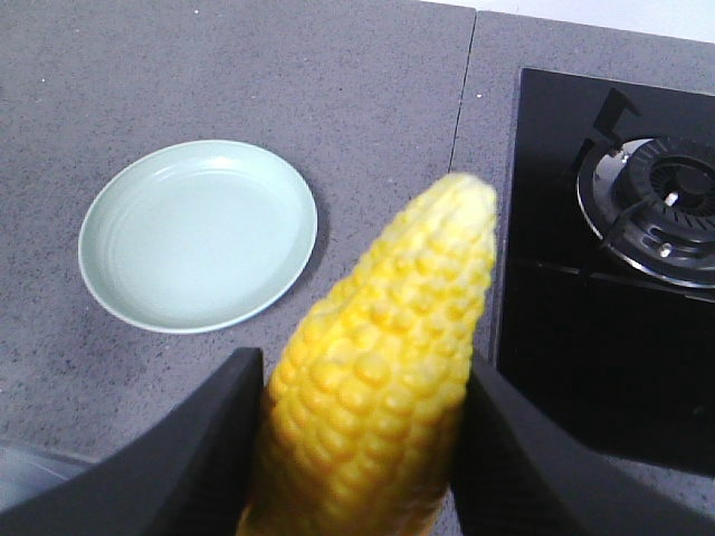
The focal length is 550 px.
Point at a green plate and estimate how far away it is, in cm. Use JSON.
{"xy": [199, 233], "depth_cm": 48.8}
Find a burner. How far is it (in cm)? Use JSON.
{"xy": [660, 206], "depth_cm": 47.9}
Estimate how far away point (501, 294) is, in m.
0.47
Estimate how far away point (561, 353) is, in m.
0.44
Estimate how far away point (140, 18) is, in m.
0.68
